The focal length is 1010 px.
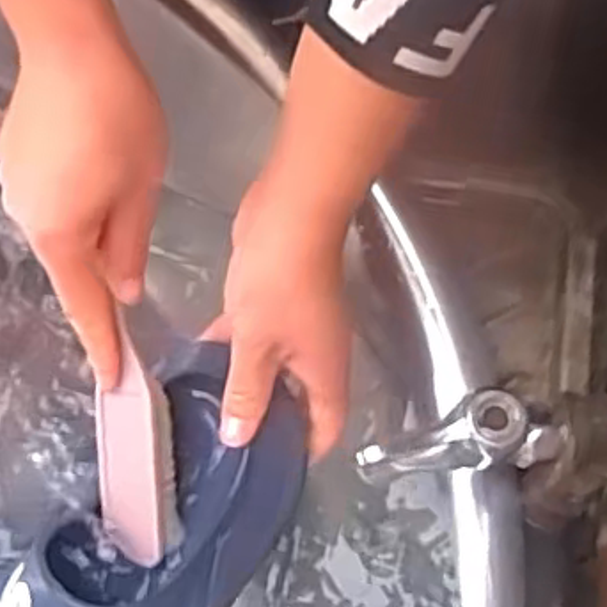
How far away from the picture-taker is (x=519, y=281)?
2.008ft

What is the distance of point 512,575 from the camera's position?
0.517m

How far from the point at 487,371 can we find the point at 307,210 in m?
0.154

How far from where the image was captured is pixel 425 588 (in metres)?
0.512

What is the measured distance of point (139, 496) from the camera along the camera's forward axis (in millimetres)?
484

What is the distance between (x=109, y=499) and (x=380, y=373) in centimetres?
16.3

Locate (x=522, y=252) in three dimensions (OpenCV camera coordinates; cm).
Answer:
(13.0, -2.9, 62.2)

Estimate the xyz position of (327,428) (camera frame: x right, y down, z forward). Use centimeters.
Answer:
(1.2, 6.3, 51.0)

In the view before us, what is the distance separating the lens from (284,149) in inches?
17.90

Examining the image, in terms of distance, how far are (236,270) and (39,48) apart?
0.130 m

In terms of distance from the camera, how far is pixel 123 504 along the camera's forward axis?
19.24 inches

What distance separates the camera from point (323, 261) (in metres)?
0.463

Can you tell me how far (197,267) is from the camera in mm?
581

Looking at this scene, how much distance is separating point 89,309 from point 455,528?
0.224 meters

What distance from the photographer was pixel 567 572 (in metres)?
0.594

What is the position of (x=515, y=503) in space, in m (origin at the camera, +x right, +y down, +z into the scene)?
(0.110, 0.104, 0.530)
